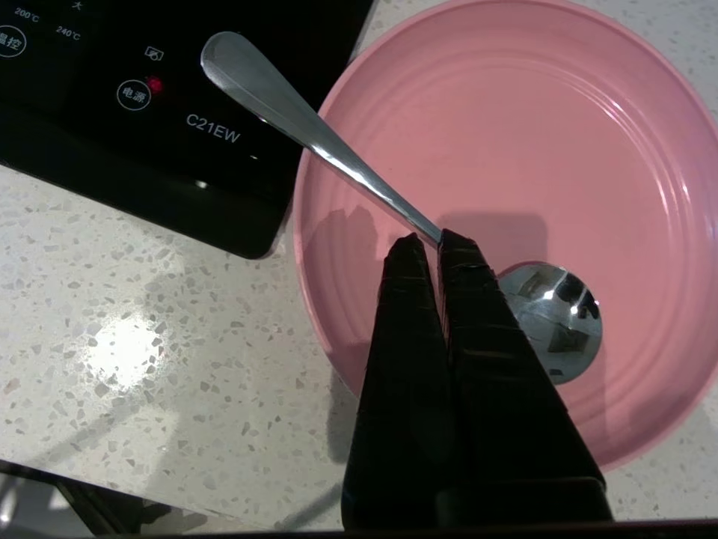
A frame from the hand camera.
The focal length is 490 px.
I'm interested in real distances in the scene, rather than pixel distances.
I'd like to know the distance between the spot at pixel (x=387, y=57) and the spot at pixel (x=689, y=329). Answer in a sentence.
distance from the spot at pixel (x=387, y=57) to the spot at pixel (x=689, y=329) is roughly 17.9 cm
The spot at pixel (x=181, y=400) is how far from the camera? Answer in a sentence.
From where the picture was taken, the spot at pixel (x=181, y=400) is about 19.6 cm away.
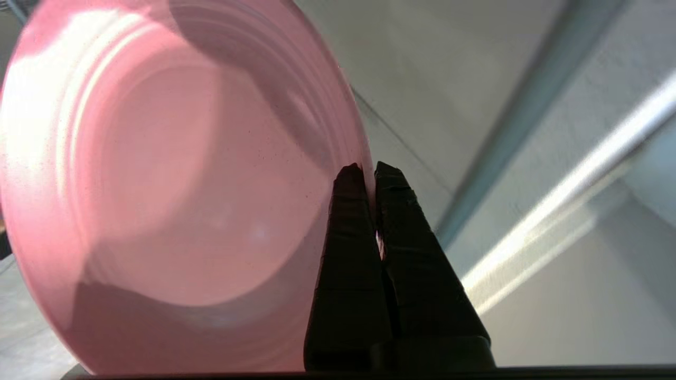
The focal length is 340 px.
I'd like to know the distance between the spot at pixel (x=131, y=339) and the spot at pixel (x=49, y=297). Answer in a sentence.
distance from the spot at pixel (x=131, y=339) to the spot at pixel (x=49, y=297) is roughly 4.6 cm
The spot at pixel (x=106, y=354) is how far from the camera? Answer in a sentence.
From where the picture was taken, the spot at pixel (x=106, y=354) is about 17.9 cm away.
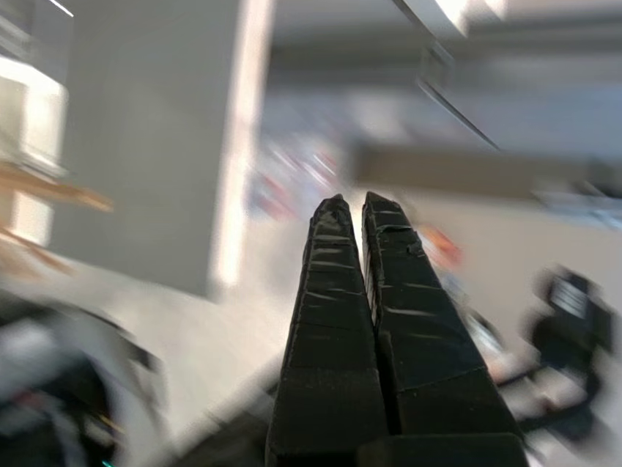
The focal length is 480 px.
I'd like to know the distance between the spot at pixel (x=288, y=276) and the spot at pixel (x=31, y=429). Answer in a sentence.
distance from the spot at pixel (x=288, y=276) to the spot at pixel (x=31, y=429) is roughly 98.5 cm
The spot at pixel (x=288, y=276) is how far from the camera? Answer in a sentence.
From where the picture was taken, the spot at pixel (x=288, y=276) is about 169.8 cm away.
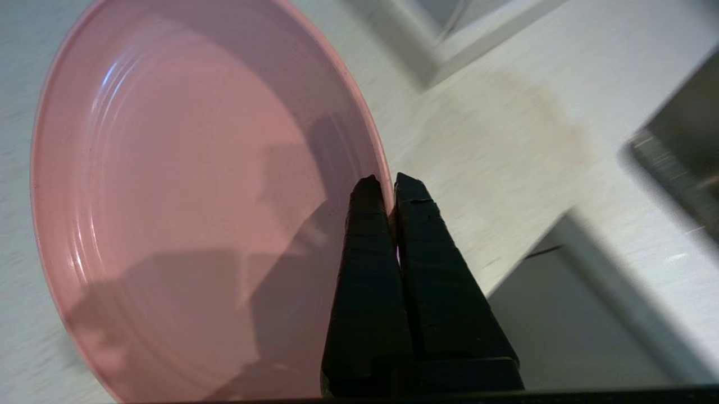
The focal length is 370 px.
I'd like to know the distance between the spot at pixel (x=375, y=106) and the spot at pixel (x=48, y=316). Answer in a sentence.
distance from the spot at pixel (x=375, y=106) to the spot at pixel (x=48, y=316) is roughly 27.9 cm
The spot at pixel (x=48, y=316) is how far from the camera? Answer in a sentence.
From where the picture was taken, the spot at pixel (x=48, y=316) is about 22.3 cm away.
